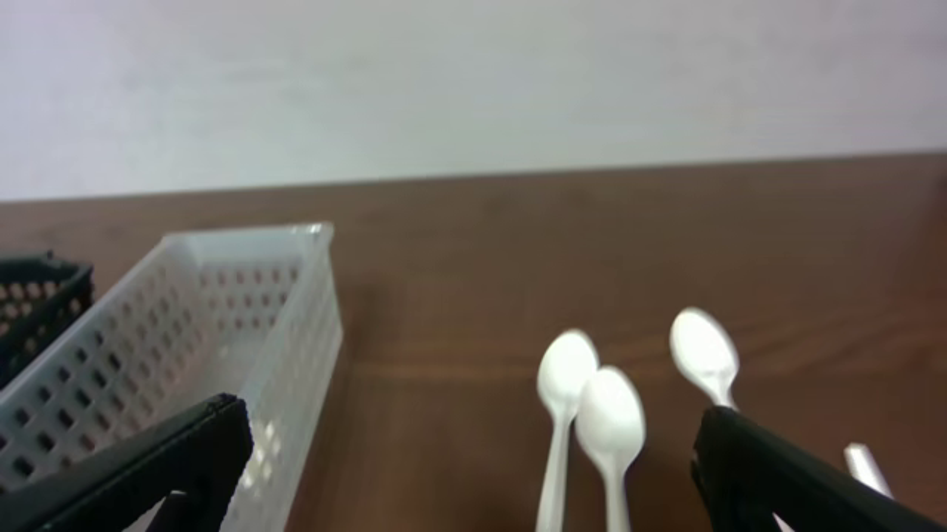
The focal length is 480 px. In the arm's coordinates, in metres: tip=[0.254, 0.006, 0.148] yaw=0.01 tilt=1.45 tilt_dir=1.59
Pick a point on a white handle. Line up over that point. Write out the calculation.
White handle: at (554, 482)
Going straight down, the gripper lands: below the picture
Offset right in the picture ≈ 0.025 m
Offset up in the picture ≈ 0.096 m
Picture right, in the arm's axes = (cos(yaw), sin(yaw)) = (cos(0.01), sin(0.01)) = (1.000, 0.010)
Picture up, in the arm's axes = (-sin(yaw), cos(yaw)) = (-0.010, 1.000)
Move = offset right × picture right + offset up × picture up = 0.025 × (1.000, 0.010) + 0.096 × (-0.010, 1.000) = (0.024, 0.096) m
Target = tip + move = (0.254, 0.006) + (0.024, 0.096) = (0.278, 0.102) m
Distance to move = √(0.024² + 0.096²) = 0.099 m
Lined up before moving (within 0.02 m)? 0.099 ≥ 0.02, so no
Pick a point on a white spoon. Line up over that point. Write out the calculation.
White spoon: at (610, 420)
Going straight down, the gripper lands: below the picture
Offset right in the picture ≈ 0.062 m
Offset up in the picture ≈ 0.124 m
Picture right, in the arm's axes = (cos(yaw), sin(yaw)) = (cos(0.01), sin(0.01)) = (1.000, 0.010)
Picture up, in the arm's axes = (-sin(yaw), cos(yaw)) = (-0.010, 1.000)
Move = offset right × picture right + offset up × picture up = 0.062 × (1.000, 0.010) + 0.124 × (-0.010, 1.000) = (0.061, 0.125) m
Target = tip + move = (0.254, 0.006) + (0.061, 0.125) = (0.315, 0.131) m
Distance to move = √(0.061² + 0.125²) = 0.139 m
Lined up before moving (within 0.02 m)? 0.139 ≥ 0.02, so no
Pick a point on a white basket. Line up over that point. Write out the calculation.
White basket: at (215, 322)
Going straight down, the gripper lands: below the picture
Offset right in the picture ≈ -0.209 m
Offset up in the picture ≈ 0.219 m
Picture right, in the arm's axes = (cos(yaw), sin(yaw)) = (cos(0.01), sin(0.01)) = (1.000, 0.010)
Picture up, in the arm's axes = (-sin(yaw), cos(yaw)) = (-0.010, 1.000)
Move = offset right × picture right + offset up × picture up = -0.209 × (1.000, 0.010) + 0.219 × (-0.010, 1.000) = (-0.211, 0.217) m
Target = tip + move = (0.254, 0.006) + (-0.211, 0.217) = (0.043, 0.223) m
Distance to move = √((-0.211)² + 0.217²) = 0.303 m
Lined up before moving (within 0.02 m)? 0.303 ≥ 0.02, so no
